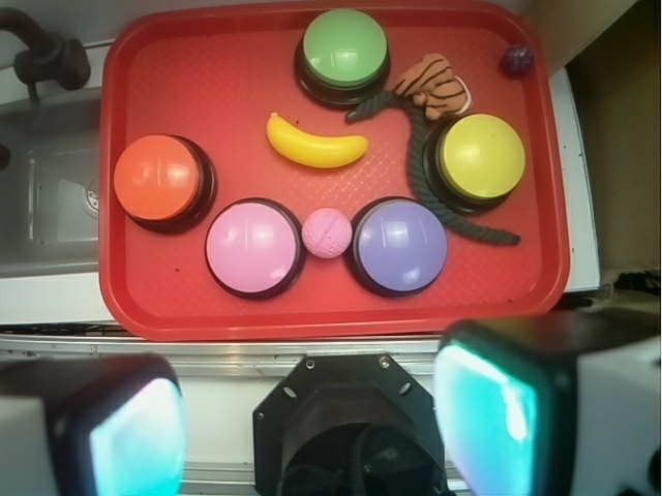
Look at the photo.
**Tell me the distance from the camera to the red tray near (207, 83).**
~31.1 centimetres

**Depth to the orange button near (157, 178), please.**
~27.9 centimetres

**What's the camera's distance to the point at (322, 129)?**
~30.5 centimetres

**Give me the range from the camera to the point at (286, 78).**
~31.0 centimetres

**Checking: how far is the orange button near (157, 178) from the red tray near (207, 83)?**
~10.6 centimetres

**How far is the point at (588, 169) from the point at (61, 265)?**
~51.8 centimetres

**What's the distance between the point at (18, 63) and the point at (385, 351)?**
~45.1 centimetres

